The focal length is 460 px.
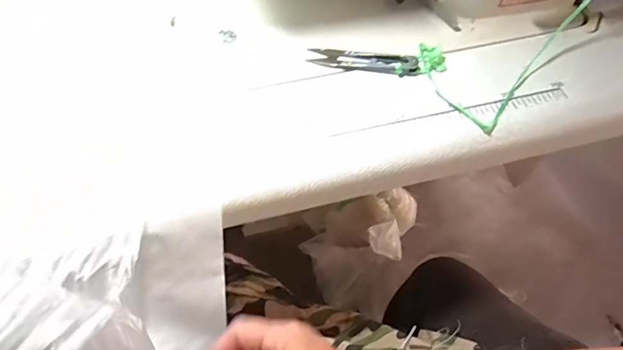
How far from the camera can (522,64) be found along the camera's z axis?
414mm

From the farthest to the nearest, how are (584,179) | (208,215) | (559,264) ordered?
(559,264)
(584,179)
(208,215)

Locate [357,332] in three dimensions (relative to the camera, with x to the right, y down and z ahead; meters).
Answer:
(0.051, 0.174, 0.507)

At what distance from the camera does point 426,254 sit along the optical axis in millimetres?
851

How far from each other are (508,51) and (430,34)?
0.243 ft

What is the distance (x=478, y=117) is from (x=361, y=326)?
26.3 centimetres

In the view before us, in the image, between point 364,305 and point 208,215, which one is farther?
point 364,305

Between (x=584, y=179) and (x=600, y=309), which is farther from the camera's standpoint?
(x=600, y=309)

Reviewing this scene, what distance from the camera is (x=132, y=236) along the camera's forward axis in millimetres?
305

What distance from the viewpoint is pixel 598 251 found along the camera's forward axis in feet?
2.429

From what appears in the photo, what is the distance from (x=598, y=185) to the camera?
681mm

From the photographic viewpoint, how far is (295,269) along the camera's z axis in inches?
37.26

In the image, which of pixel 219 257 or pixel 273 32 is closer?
pixel 219 257

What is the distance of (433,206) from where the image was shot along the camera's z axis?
905 millimetres

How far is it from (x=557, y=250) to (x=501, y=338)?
38.6cm

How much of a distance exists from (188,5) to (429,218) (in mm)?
638

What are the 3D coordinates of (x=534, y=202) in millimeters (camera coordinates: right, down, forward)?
(397, 50, 822)

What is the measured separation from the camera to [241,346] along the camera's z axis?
0.332 metres

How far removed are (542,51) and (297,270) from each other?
658 mm

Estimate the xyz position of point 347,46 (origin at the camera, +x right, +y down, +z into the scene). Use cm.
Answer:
(3.4, -12.2, 43.5)

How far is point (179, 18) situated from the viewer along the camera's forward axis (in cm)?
43.3

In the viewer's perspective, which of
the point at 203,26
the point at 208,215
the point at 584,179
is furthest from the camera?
the point at 584,179

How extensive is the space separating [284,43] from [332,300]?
549 millimetres
